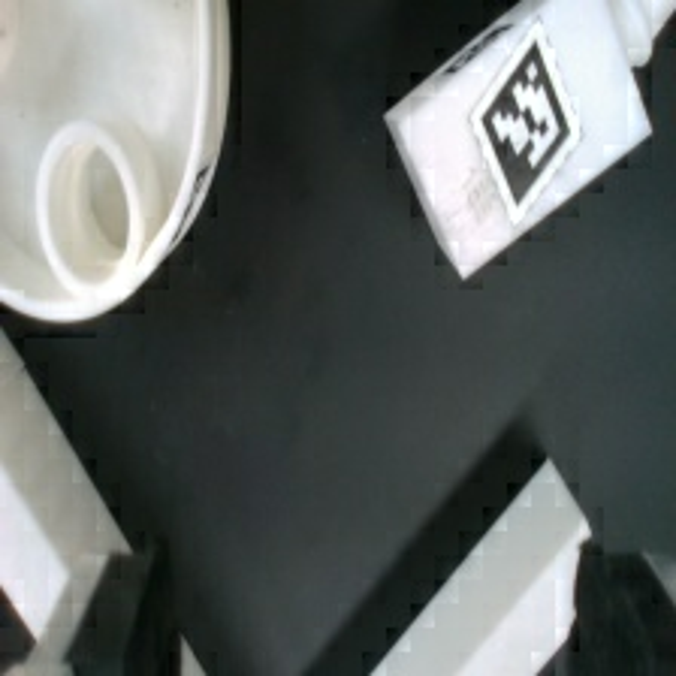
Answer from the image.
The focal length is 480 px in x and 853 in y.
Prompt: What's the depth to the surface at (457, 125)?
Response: 14 cm

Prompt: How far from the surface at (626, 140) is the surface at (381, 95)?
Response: 8 cm

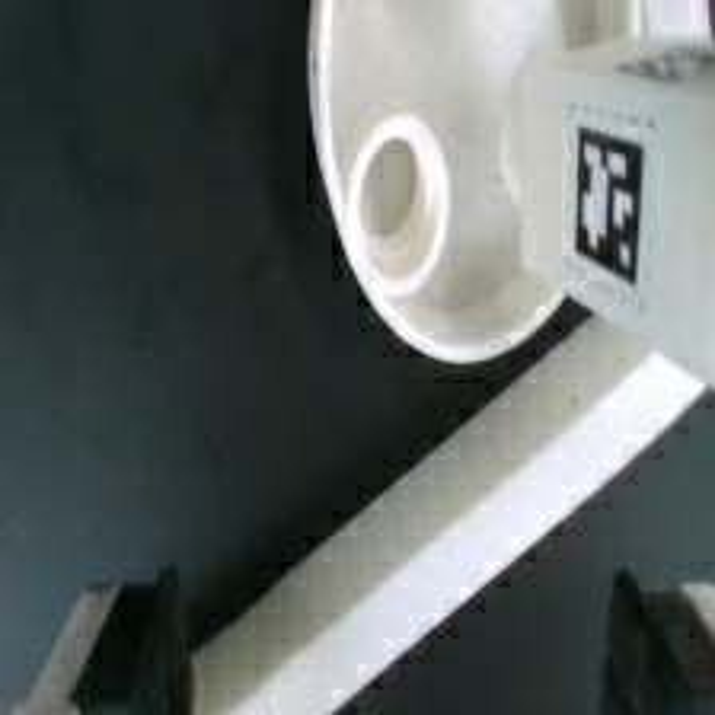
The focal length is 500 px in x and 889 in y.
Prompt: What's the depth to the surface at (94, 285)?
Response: 17 cm

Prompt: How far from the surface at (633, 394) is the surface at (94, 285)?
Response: 19 cm

